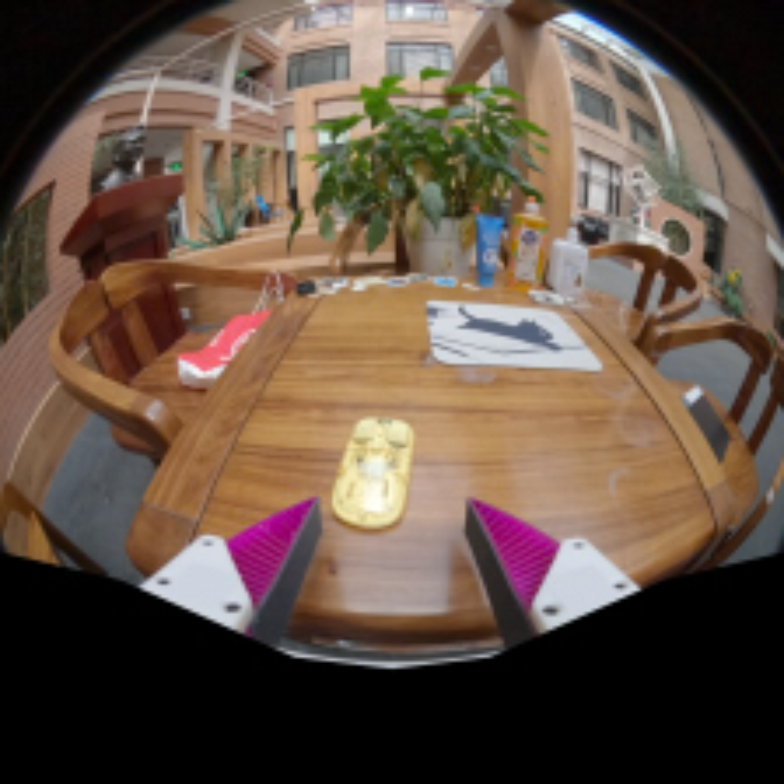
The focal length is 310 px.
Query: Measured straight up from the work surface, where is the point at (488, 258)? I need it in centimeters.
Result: 6.6 centimeters
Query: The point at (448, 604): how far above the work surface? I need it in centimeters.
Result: 0.0 centimeters
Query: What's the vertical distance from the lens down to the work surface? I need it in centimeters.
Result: 20.5 centimeters
